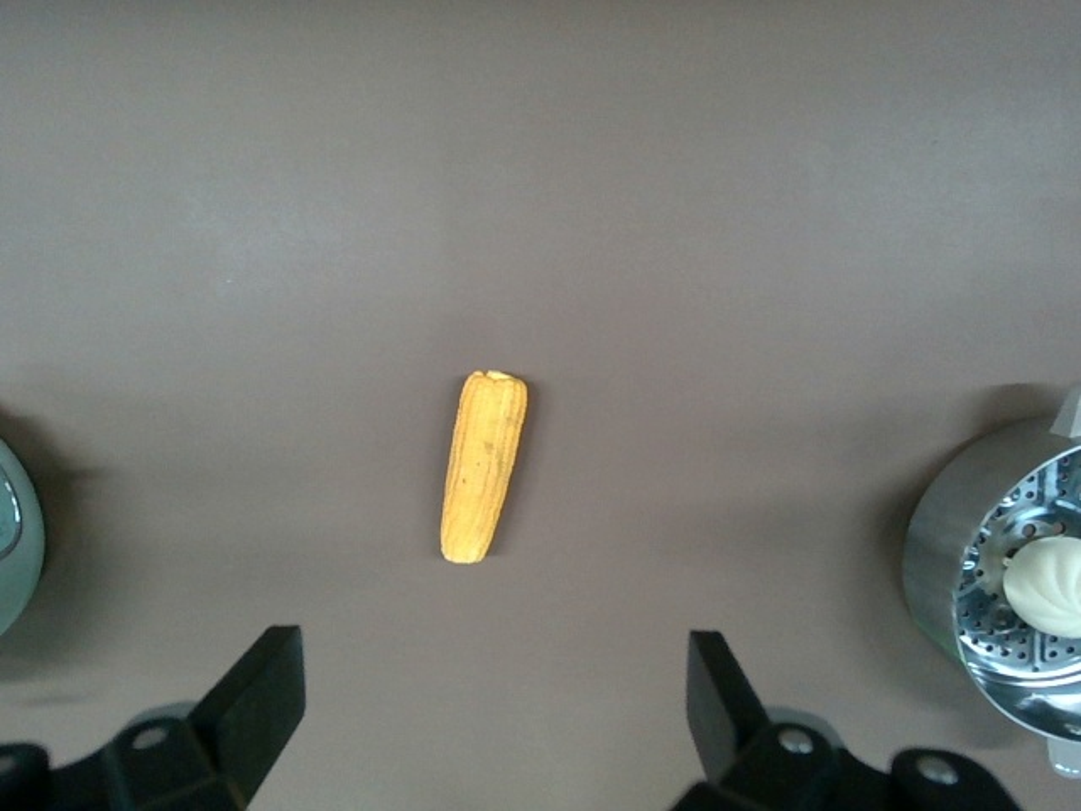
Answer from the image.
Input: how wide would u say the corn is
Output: approx. 5 cm
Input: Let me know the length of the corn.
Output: approx. 16 cm
